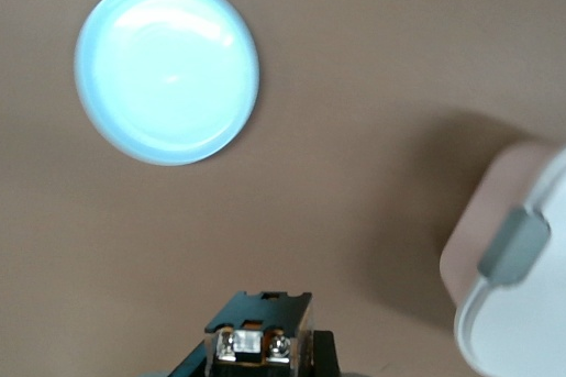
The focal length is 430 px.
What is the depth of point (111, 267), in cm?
52.7
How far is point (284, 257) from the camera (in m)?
0.520
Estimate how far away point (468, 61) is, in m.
0.449
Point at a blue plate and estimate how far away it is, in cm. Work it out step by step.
Location: (166, 59)
Endpoints: (85, 110), (248, 29)
Size in the image = √((248 − 85)² + (110 − 29)²) = 182 px
Actual size ≈ 19.2 cm
Distance from the camera = focal length × actual size ÷ size in the image = 430 × 19.2 ÷ 182 = 45.4 cm
